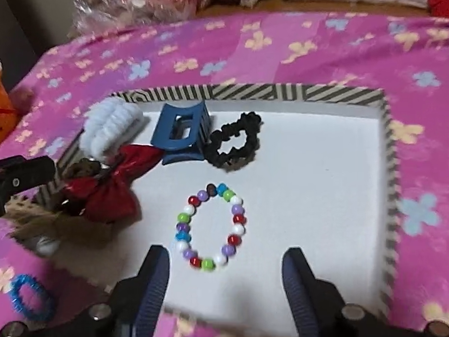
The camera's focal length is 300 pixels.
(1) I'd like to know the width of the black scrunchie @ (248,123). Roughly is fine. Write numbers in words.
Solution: six centimetres
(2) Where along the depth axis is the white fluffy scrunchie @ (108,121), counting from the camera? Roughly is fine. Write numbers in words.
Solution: thirty-two centimetres
